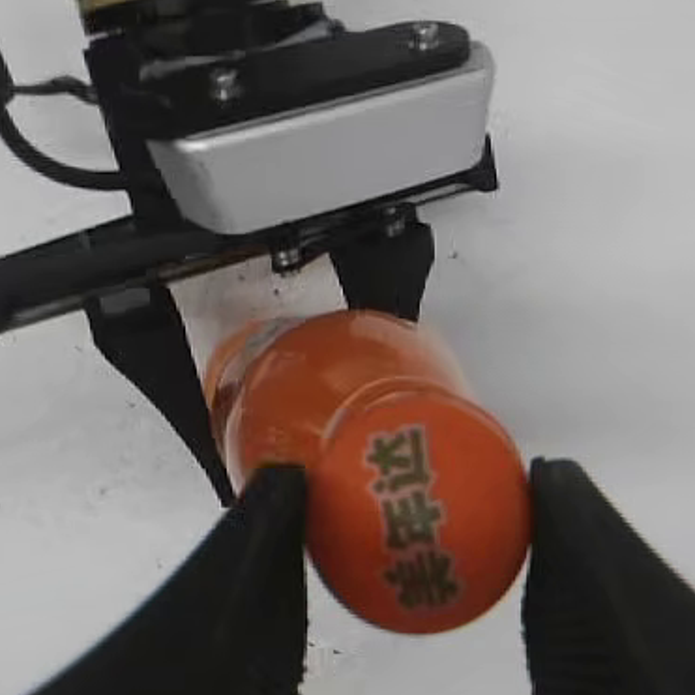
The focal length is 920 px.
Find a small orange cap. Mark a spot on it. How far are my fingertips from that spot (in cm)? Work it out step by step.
Where the fingertips would meet: pixel (420, 537), depth ≈ 12.1 cm
Small orange cap: pixel (418, 486), depth ≈ 11.2 cm
Forward = object depth − fingertip depth = 11.2 − 12.1 = -0.9 cm
Right of the fingertips ≈ 0.0 cm
Down from the fingertips ≈ -0.8 cm
Distance = √(forward² + right² + down²) = √((-0.9)² + 0.0² + (-0.8)²) = 1.2 cm
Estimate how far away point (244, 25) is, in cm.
23.1
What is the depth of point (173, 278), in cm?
26.6
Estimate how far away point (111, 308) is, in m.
0.26
